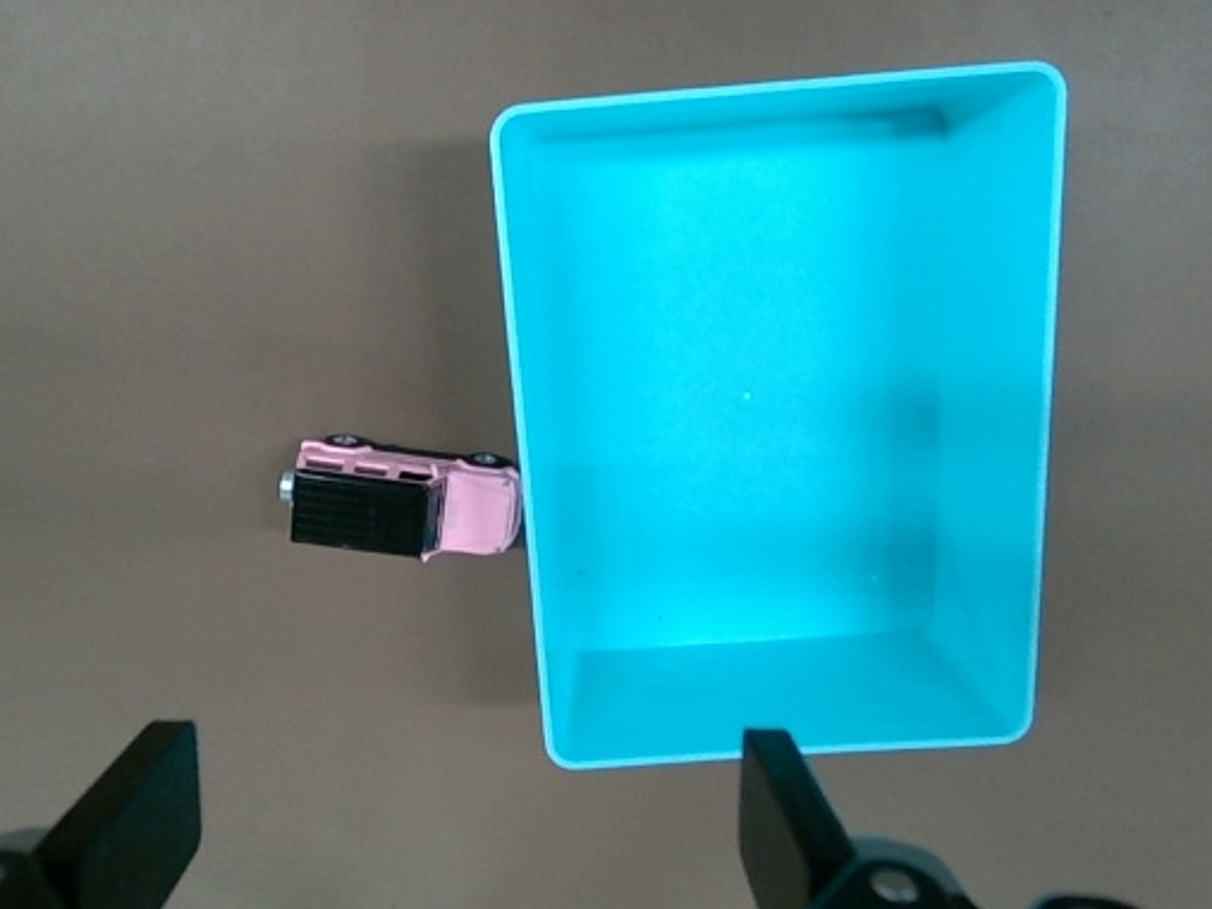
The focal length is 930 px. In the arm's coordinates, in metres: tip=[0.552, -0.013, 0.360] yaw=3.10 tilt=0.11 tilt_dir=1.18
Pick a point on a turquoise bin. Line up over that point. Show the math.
Turquoise bin: at (529, 429)
Going straight down, the gripper lands at: (532, 400)
Offset right in the image ≈ -0.002 m
Offset up in the image ≈ -0.013 m
Image right, in the arm's axes = (cos(yaw), sin(yaw)) = (cos(3.10), sin(3.10)) = (-0.999, 0.042)
Image up, in the arm's axes = (-sin(yaw), cos(yaw)) = (-0.042, -0.999)
Move = offset right × image right + offset up × image up = -0.002 × (-0.999, 0.042) + (-0.013) × (-0.042, -0.999) = (0.003, 0.013) m
New position = tip + move = (0.552, -0.013) + (0.003, 0.013) = (0.555, 0.000) m
Distance to move = √(0.003² + 0.013²) = 0.013 m
Already lined up (within 0.02 m)? 0.013 < 0.02, so yes
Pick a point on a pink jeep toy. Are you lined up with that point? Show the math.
Pink jeep toy: at (402, 505)
Going straight down, the gripper lands at: (532, 400)
Offset right in the image ≈ -0.071 m
Offset up in the image ≈ -0.065 m
Image right, in the arm's axes = (cos(yaw), sin(yaw)) = (cos(3.10), sin(3.10)) = (-0.999, 0.042)
Image up, in the arm's axes = (-sin(yaw), cos(yaw)) = (-0.042, -0.999)
Move = offset right × image right + offset up × image up = -0.071 × (-0.999, 0.042) + (-0.065) × (-0.042, -0.999) = (0.074, 0.062) m
New position = tip + move = (0.552, -0.013) + (0.074, 0.062) = (0.626, 0.049) m
Distance to move = √(0.074² + 0.062²) = 0.097 m
Lined up (within 0.02 m)? 0.097 ≥ 0.02, so no
